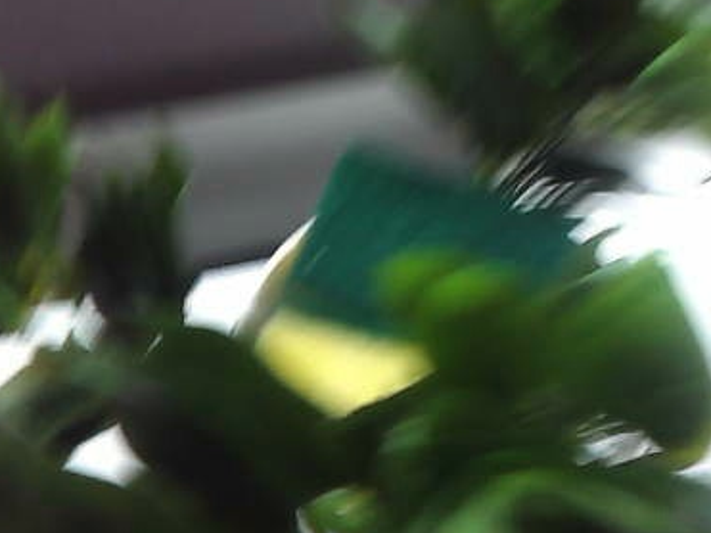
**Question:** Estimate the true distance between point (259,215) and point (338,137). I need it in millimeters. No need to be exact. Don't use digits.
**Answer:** eighty-six millimetres

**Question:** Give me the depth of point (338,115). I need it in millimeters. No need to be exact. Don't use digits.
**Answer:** six hundred forty-one millimetres

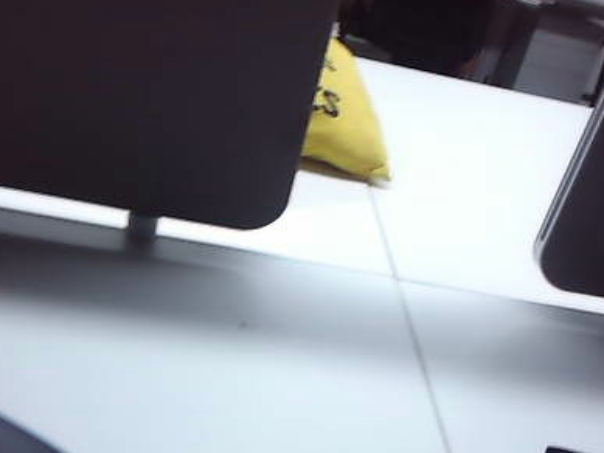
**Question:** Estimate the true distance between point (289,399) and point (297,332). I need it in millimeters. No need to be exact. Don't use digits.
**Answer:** sixty-eight millimetres

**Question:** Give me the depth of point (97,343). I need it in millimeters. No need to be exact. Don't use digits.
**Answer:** four hundred ten millimetres

